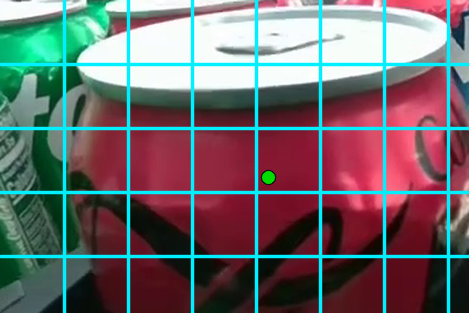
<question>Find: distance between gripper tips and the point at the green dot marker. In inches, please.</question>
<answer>2.3 inches.</answer>
